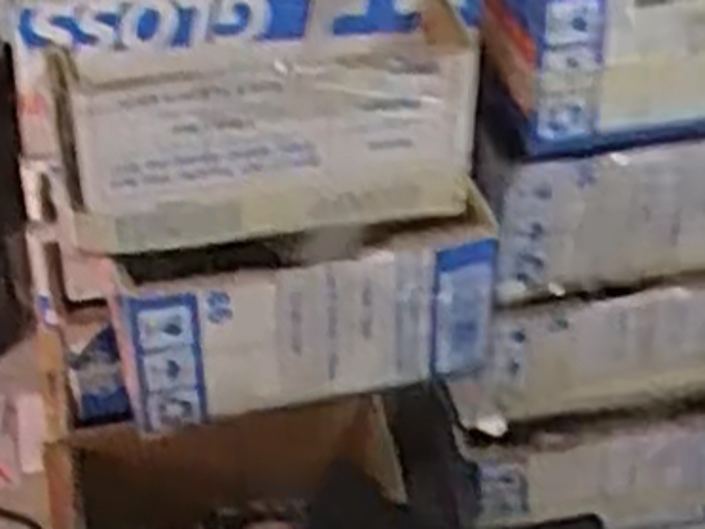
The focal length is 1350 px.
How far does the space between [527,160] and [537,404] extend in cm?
14.3

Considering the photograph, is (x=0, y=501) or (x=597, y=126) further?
(x=0, y=501)

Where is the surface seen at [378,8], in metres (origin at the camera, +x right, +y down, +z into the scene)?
(0.010, -0.100, 0.529)

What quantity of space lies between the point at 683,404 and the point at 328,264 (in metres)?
0.244

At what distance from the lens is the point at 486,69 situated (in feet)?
1.819

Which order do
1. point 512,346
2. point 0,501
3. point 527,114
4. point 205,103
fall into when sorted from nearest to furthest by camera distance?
1. point 205,103
2. point 527,114
3. point 512,346
4. point 0,501

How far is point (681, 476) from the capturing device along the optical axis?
67.9 cm

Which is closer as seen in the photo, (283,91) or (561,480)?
(283,91)

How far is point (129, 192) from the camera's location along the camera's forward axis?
1.632 feet

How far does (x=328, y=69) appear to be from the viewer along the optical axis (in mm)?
487

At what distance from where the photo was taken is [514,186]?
1.920 feet

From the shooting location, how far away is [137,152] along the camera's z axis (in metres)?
0.488

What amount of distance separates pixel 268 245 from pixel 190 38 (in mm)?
89

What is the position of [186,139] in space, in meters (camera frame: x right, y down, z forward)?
(-0.060, -0.045, 0.485)

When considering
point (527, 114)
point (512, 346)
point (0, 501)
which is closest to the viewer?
point (527, 114)

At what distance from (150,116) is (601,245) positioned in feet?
0.776

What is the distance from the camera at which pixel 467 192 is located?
1.772 ft

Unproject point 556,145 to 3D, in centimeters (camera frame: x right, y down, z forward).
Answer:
(8.5, -5.0, 57.2)

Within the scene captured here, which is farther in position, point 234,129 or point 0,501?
point 0,501

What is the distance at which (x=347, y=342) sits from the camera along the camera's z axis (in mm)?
547

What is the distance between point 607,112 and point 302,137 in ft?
0.470

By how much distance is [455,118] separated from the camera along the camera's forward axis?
1.655 ft

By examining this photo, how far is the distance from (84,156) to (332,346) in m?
0.129
